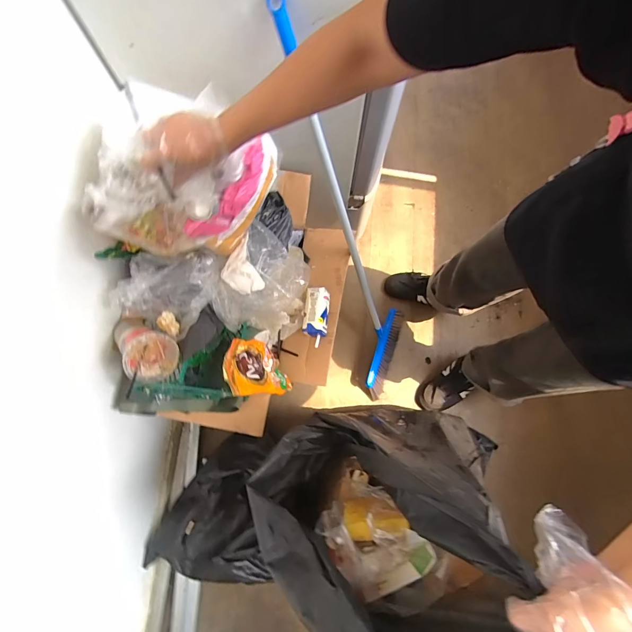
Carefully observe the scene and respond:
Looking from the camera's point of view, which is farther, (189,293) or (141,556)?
(141,556)

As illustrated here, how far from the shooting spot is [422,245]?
4.186 feet

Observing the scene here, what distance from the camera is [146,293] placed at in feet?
2.157

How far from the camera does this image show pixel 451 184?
1.327 meters

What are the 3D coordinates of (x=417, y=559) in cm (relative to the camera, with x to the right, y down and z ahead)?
(16.0, 38.7, 55.6)

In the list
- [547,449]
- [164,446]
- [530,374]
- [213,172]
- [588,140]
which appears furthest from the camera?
[588,140]

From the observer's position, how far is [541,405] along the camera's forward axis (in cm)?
111.2

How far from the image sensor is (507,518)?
99.9 centimetres

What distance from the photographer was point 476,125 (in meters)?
1.309

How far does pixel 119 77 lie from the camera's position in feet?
2.115

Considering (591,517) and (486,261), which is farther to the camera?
(591,517)

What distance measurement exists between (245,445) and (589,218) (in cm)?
89.5

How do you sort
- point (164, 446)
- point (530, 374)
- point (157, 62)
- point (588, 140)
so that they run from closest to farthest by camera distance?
point (157, 62) < point (530, 374) < point (164, 446) < point (588, 140)

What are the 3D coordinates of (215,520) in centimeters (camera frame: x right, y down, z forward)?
(-26.2, 53.5, 91.6)

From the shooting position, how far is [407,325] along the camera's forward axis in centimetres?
120.7

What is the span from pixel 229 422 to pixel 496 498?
0.820 meters

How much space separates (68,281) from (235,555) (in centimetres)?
73.5

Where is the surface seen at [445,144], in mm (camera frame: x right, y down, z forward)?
(488, -646, 1320)

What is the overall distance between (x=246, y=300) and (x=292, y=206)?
313 millimetres

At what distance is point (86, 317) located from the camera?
69.7 centimetres

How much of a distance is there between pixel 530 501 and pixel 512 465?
0.102 meters

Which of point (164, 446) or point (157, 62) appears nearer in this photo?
point (157, 62)

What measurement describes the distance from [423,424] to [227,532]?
57.9cm
